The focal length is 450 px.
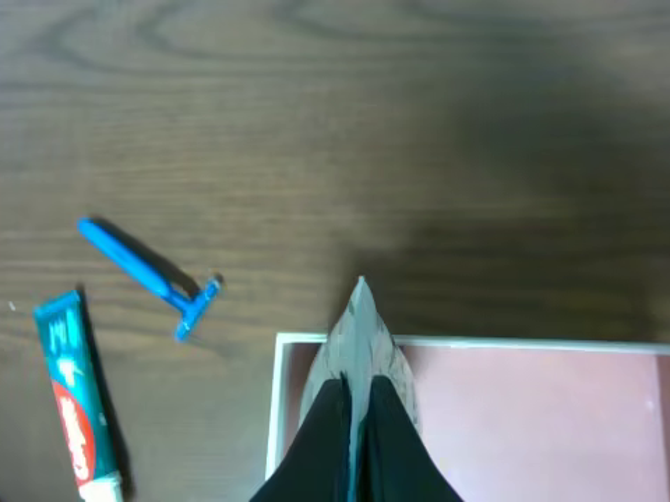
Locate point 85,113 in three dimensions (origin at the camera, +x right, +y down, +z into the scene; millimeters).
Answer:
(-189, -105, 352)

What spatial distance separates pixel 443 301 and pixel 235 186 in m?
0.159

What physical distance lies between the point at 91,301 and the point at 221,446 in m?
0.135

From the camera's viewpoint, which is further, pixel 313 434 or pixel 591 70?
pixel 591 70

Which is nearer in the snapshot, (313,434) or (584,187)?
(313,434)

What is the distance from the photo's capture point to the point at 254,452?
0.900 ft

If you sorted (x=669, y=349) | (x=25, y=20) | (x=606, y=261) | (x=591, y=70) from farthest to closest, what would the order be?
(x=25, y=20) → (x=591, y=70) → (x=606, y=261) → (x=669, y=349)

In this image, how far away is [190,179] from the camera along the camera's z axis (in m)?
0.323

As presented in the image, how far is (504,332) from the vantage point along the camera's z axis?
26.0 centimetres

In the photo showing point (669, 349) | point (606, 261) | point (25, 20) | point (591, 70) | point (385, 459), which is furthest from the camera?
point (25, 20)

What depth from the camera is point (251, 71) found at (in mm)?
331

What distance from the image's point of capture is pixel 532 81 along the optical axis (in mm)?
288

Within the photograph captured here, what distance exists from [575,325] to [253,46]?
28.9 centimetres

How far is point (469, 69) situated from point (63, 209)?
1.000 feet

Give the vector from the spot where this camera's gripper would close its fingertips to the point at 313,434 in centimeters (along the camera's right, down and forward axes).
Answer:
(-0.8, -0.6, -2.5)

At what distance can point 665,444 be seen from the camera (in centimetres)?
23.0

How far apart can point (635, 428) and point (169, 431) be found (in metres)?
0.271

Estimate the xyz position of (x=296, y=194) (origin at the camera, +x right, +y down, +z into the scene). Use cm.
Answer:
(-2.5, -3.8, 30.4)

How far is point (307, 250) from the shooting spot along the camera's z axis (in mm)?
295

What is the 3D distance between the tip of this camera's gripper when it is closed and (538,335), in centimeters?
19.8

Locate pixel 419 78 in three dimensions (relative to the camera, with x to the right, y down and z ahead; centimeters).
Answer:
(5.8, -11.7, 30.4)

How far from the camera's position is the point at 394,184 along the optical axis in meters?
0.292

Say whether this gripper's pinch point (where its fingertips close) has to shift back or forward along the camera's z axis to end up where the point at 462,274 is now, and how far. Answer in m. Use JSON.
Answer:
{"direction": "forward", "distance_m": 0.177}

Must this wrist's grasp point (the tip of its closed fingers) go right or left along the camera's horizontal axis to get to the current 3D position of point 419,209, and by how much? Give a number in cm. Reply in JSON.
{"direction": "right", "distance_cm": 4.9}

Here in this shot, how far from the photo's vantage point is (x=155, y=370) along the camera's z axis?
298 millimetres

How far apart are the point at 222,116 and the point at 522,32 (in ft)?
0.705

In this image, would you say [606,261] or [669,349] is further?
[606,261]
